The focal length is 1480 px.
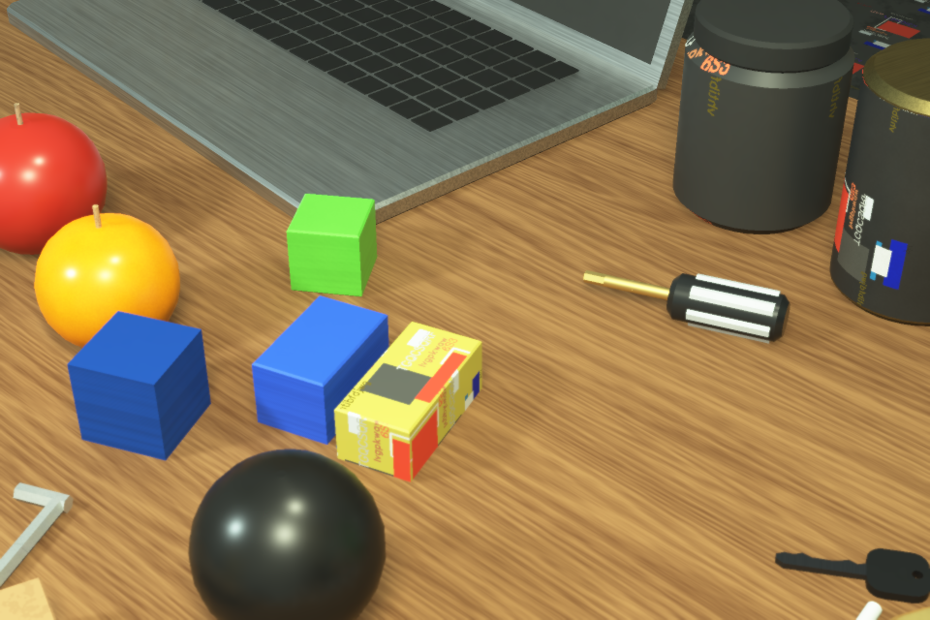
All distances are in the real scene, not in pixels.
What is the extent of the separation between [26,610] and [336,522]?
111 mm

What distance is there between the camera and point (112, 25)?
900mm

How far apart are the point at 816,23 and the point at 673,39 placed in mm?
148

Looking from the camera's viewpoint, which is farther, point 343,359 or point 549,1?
point 549,1

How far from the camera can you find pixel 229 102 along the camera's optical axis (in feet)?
2.682

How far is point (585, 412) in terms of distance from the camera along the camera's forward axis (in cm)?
61.5

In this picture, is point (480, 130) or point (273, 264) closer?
point (273, 264)

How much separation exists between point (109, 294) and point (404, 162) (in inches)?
7.91

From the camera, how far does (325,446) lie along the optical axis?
0.598 m

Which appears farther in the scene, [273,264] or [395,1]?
[395,1]

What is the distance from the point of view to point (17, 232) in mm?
682

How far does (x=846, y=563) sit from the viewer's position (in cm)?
53.9

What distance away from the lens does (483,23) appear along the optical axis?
90.2cm

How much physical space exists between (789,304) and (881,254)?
1.83 inches

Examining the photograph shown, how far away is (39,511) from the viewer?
0.567 metres

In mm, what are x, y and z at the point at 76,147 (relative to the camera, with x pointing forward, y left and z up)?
(688, 181, 76)

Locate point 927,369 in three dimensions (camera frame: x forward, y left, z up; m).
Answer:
(0.639, -0.200, -0.026)
